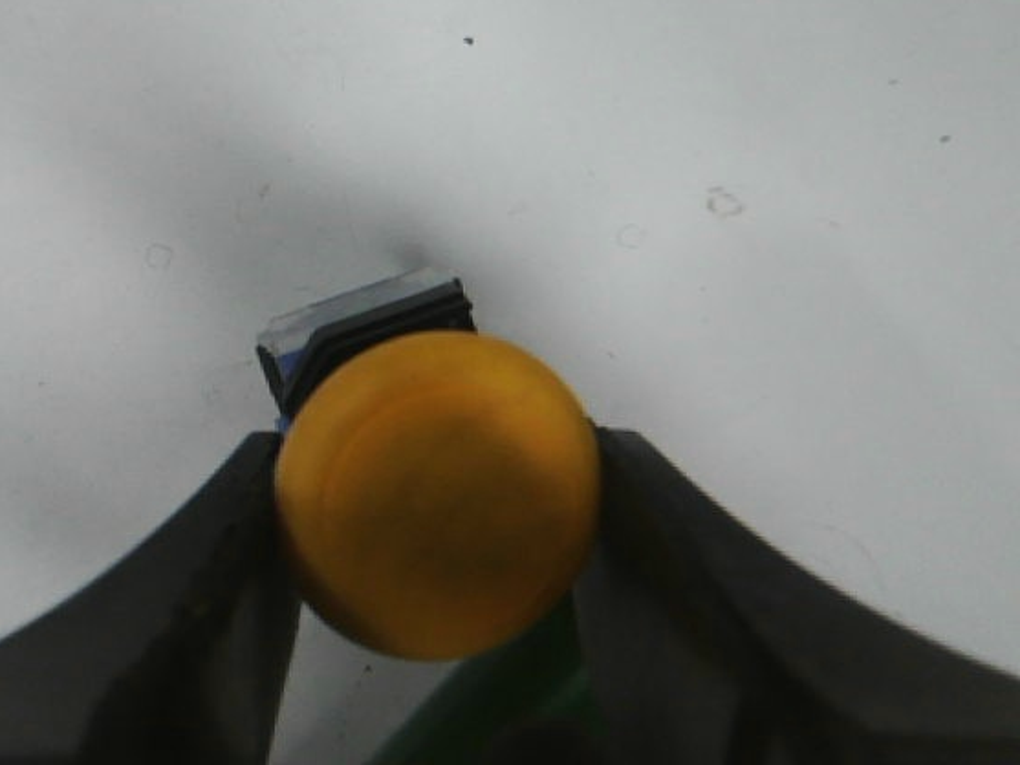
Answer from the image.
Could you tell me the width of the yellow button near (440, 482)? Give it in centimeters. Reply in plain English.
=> Somewhere near 3.8 centimeters.
